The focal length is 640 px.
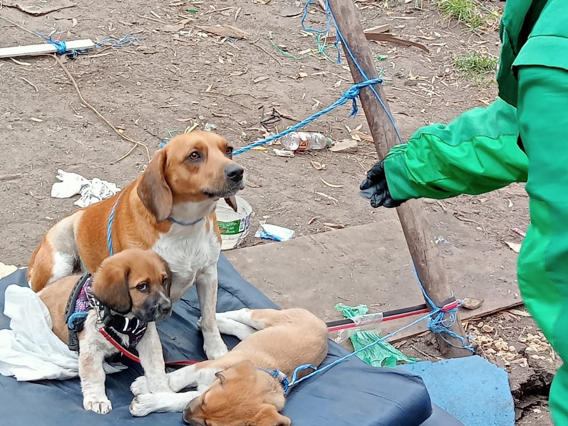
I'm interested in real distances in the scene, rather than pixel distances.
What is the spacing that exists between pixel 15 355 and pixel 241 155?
4.40m

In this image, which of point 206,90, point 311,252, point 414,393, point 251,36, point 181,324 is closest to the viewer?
point 414,393

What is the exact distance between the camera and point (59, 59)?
9.06 metres

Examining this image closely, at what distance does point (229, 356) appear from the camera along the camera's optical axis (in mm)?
3585

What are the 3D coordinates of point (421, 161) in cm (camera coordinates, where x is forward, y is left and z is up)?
(306, -66, 25)

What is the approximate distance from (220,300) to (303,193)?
2.60 meters

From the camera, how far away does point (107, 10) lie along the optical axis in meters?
10.8

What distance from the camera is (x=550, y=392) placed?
1.46m

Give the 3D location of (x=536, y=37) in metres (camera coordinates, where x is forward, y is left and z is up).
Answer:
(1.29, -0.51, 0.35)

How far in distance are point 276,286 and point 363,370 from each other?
147cm

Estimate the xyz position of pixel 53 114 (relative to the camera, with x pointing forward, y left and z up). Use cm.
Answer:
(783, 285, 122)

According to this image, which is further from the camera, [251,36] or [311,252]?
[251,36]

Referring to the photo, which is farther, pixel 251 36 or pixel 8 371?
pixel 251 36

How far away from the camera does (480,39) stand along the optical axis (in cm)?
1130

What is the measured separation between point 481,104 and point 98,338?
291 inches

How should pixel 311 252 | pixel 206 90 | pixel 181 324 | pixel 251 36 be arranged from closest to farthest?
pixel 181 324
pixel 311 252
pixel 206 90
pixel 251 36

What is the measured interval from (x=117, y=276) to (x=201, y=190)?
74 centimetres

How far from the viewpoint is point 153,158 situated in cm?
365

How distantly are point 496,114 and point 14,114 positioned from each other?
6.52 metres

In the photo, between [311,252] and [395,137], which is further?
[311,252]

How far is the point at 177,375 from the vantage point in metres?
3.59

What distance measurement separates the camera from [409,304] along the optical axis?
5158 mm

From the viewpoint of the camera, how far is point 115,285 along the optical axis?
3.12 meters
